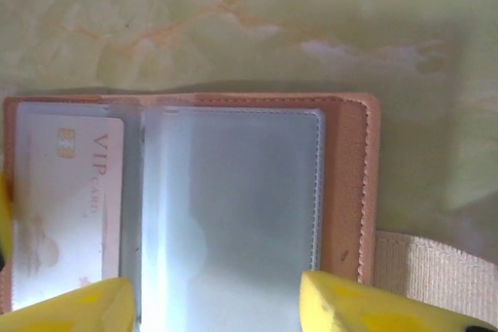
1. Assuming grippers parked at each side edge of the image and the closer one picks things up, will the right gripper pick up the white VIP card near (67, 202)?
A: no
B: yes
A
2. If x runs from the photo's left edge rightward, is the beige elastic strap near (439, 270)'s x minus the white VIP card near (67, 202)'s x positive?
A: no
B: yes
B
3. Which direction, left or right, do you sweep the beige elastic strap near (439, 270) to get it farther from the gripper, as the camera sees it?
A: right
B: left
A
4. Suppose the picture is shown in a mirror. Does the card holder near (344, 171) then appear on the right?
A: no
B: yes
A
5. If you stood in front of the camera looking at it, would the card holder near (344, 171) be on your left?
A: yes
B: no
A
